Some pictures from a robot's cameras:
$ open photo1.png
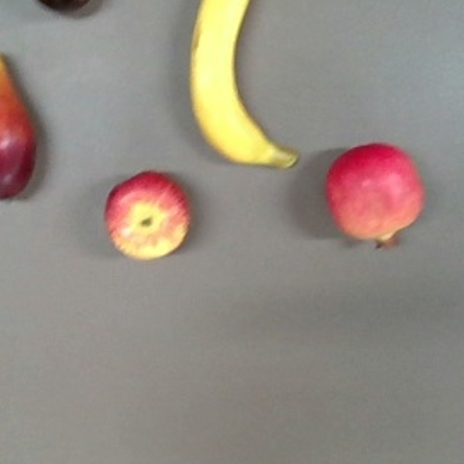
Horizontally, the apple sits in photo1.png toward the left.
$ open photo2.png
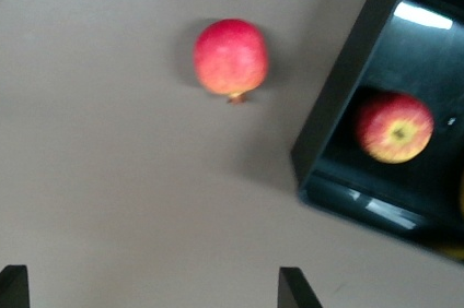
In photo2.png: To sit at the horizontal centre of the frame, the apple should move left.
